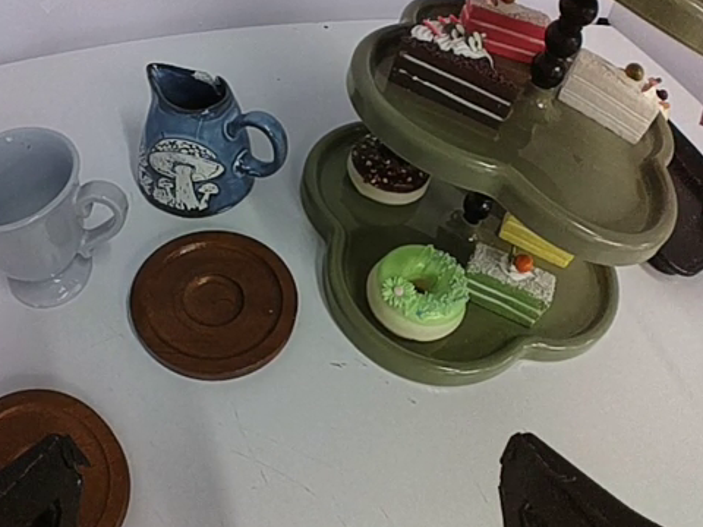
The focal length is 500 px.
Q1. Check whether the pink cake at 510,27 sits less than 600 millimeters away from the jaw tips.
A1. yes

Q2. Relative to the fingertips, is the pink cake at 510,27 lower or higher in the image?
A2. higher

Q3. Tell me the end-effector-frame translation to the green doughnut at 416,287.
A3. right by 82 millimeters, down by 94 millimeters, forward by 206 millimeters

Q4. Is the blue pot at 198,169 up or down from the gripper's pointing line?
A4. down

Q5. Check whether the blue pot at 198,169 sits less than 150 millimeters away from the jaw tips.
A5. no

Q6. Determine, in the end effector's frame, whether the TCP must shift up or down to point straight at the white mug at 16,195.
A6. down

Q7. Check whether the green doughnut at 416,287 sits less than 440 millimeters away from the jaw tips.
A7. yes

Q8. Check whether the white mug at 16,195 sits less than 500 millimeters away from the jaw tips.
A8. yes

